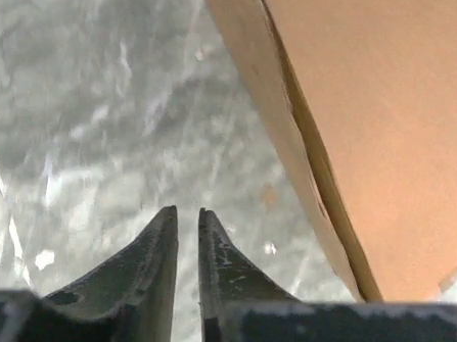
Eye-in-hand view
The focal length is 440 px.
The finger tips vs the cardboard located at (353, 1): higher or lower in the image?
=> lower
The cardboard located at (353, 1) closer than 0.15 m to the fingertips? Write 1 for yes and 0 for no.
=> 1
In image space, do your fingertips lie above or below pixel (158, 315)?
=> above
